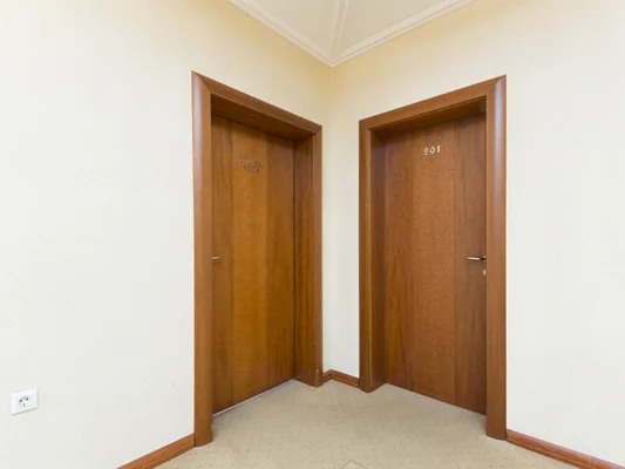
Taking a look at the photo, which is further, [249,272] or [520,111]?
[249,272]

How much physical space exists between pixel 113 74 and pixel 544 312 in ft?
8.38

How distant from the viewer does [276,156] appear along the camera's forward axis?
2670 millimetres

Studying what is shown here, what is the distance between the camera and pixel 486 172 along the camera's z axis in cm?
205

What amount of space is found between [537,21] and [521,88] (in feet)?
1.17

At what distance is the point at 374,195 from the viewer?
8.49ft

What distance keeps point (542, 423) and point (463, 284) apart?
0.88 m

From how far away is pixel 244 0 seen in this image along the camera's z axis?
208cm

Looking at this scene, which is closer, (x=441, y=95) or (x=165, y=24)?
(x=165, y=24)

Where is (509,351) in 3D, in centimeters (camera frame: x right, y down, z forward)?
(115, 68, 189)

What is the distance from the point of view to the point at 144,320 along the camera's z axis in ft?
5.54

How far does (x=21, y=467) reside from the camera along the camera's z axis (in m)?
1.33

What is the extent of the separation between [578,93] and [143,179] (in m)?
2.30

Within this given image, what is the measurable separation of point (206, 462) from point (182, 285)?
37.1 inches

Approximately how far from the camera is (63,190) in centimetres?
145

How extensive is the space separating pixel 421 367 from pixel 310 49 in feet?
8.65

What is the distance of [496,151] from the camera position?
1.93 meters

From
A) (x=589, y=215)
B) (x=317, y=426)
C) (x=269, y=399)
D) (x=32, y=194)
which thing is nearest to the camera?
(x=32, y=194)

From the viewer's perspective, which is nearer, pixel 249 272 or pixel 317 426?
pixel 317 426

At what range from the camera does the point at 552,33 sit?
69.2 inches

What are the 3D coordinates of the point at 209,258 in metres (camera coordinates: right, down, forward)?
(-0.61, 0.14, 1.93)

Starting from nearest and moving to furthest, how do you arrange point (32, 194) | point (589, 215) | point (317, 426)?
1. point (32, 194)
2. point (589, 215)
3. point (317, 426)

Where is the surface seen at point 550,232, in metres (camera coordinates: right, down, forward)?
(1.29, -0.01, 1.76)
